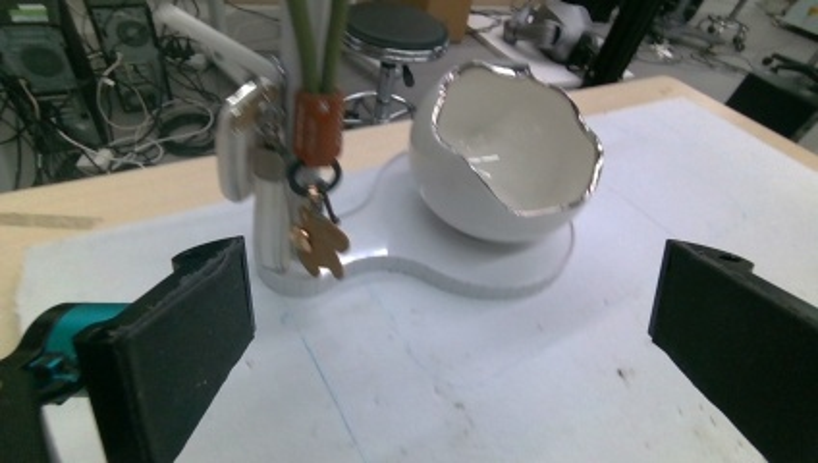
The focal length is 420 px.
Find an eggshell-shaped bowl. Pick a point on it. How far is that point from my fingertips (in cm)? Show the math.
Where the fingertips would meet: at (445, 259), depth ≈ 11.4 cm
Eggshell-shaped bowl: at (504, 143), depth ≈ 34.6 cm
Ahead = object depth − fingertip depth = 34.6 − 11.4 = 23.2 cm
Right of the fingertips ≈ 6.9 cm
Down from the fingertips ≈ -8.0 cm
Distance = √(ahead² + right² + down²) = √(23.2² + 6.9² + (-8.0)²) = 25.5 cm
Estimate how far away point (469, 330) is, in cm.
27.6
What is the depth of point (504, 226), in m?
0.27
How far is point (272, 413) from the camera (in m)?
0.22
